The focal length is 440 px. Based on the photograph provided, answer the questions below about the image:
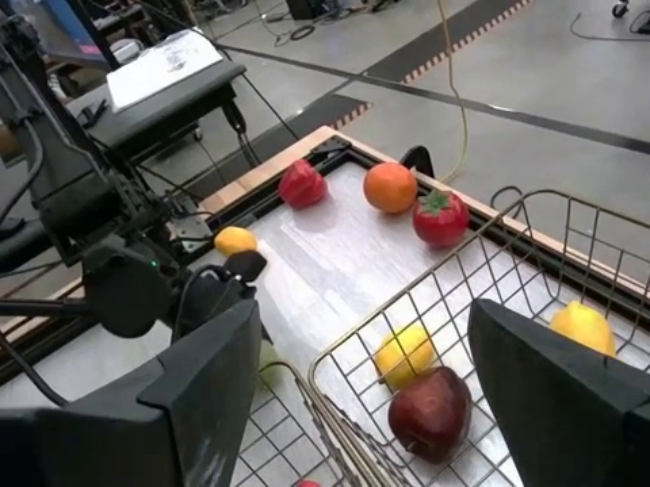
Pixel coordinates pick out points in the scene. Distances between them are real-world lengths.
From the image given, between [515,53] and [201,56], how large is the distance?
2602 millimetres

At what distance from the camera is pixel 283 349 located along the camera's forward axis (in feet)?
1.81

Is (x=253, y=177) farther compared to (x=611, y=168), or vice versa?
(x=611, y=168)

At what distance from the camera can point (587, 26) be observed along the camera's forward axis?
2.99m

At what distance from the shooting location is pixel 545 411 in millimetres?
75

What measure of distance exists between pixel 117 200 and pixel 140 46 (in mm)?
1274

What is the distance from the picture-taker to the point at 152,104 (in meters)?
1.07

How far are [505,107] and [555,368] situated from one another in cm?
282.5

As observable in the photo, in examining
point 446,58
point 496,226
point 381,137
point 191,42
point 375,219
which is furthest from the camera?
point 446,58

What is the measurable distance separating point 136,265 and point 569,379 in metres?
0.35

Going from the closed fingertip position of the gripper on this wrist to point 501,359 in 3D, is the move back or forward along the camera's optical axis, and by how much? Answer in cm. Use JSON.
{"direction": "back", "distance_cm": 2.0}

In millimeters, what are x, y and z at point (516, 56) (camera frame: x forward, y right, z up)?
(3000, 1311, 1282)

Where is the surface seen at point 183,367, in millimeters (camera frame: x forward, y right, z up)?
(70, -23, -20)

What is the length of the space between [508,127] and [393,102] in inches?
36.46

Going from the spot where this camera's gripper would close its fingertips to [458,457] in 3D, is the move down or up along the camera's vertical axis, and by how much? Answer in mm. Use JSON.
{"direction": "down", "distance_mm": 171}

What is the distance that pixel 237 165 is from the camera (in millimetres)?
2803

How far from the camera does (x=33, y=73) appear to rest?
439 millimetres

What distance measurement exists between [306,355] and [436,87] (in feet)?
9.40

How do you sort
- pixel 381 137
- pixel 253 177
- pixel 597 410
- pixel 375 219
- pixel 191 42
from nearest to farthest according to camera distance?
pixel 597 410 → pixel 375 219 → pixel 253 177 → pixel 191 42 → pixel 381 137

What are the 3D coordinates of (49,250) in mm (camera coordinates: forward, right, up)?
(1030, -652, -18)

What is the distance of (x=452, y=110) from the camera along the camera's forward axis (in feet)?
8.94

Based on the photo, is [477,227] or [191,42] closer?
[477,227]

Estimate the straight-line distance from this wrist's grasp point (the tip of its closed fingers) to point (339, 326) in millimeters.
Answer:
446

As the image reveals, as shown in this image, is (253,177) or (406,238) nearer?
(406,238)

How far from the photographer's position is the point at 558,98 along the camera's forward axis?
8.081 feet

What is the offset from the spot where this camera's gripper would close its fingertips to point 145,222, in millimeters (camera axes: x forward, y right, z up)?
(302, -178, 39)

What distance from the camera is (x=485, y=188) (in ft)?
6.90
